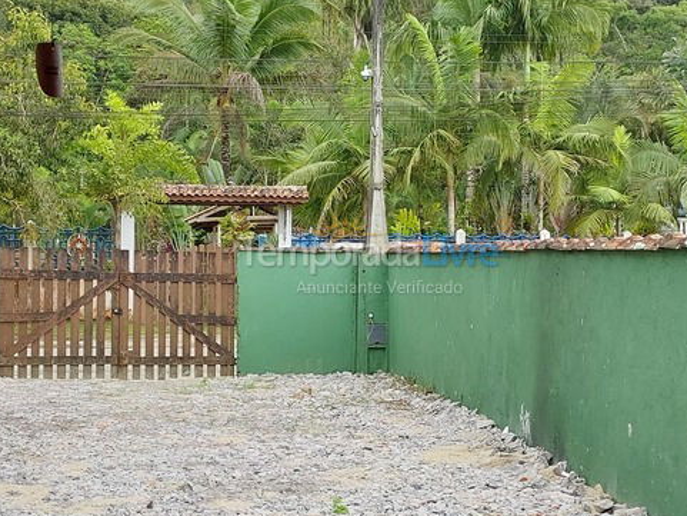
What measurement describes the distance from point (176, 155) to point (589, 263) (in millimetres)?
19426

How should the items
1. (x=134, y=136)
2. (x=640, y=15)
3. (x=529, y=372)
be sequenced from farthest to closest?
1. (x=640, y=15)
2. (x=134, y=136)
3. (x=529, y=372)

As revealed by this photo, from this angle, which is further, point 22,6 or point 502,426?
point 22,6

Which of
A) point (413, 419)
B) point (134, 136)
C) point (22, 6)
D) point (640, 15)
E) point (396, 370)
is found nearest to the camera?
point (413, 419)

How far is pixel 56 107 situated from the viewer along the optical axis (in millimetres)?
28216

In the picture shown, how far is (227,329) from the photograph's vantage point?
2010 centimetres

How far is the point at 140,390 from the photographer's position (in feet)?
58.6

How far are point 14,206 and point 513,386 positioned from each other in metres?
15.5

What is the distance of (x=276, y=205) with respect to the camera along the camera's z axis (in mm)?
26910

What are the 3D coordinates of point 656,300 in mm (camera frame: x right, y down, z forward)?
(1928, 264, 8355)

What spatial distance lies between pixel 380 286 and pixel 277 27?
12188 millimetres

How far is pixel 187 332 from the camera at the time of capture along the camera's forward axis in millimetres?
20022

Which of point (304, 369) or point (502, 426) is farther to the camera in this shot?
point (304, 369)

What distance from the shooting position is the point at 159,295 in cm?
1986

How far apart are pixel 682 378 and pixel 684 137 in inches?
870

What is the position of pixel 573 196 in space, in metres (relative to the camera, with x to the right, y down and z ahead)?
(4.88, -1.30, 28.77)

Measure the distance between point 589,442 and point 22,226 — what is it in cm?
1833

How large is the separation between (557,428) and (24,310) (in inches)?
414

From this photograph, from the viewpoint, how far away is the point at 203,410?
15413 millimetres

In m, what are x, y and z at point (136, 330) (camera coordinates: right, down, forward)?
(-2.99, 1.05, 19.81)

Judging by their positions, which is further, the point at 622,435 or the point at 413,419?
the point at 413,419

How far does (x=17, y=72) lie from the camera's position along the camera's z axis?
2613cm

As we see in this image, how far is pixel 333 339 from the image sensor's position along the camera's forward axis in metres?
20.3
